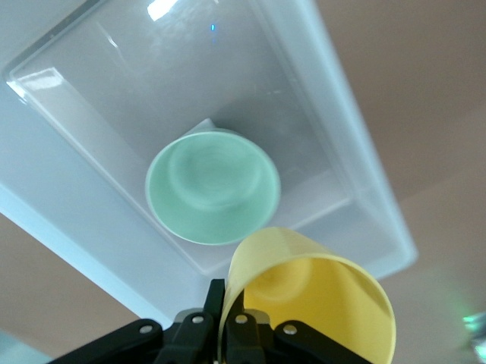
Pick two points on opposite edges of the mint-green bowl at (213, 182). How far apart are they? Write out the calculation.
Real size ≈ 12.3 cm
Edge pixels: (158, 220), (266, 155)
Size in pixels = sqrt((266 - 158)^2 + (220 - 155)^2) = 126 px
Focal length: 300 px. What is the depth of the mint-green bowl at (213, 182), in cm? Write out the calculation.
Depth = focal length * real size / size in pixels = 300 * 12.3 / 126 = 29.3 cm
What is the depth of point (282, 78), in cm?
26.8
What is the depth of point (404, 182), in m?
0.33
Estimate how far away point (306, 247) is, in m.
0.15
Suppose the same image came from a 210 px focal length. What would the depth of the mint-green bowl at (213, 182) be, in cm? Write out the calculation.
Depth = focal length * real size / size in pixels = 210 * 12.3 / 126 = 20.5 cm
